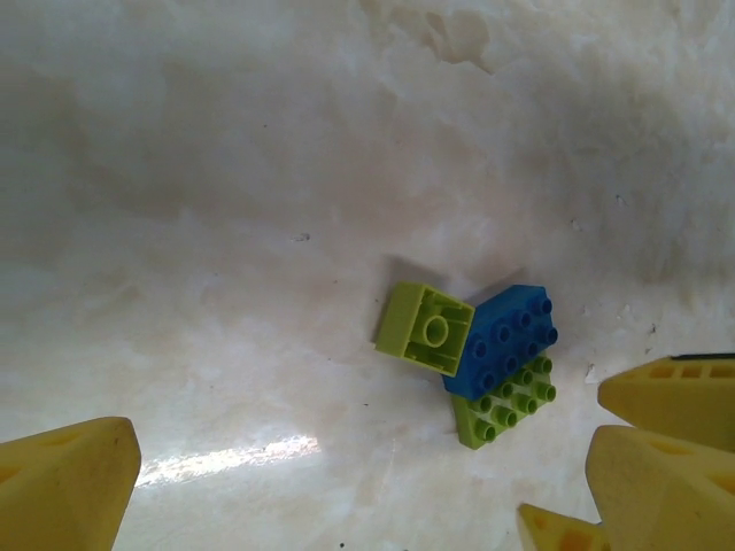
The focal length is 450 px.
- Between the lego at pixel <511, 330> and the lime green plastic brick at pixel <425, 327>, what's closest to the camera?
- the lime green plastic brick
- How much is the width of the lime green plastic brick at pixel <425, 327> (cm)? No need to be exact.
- about 4cm
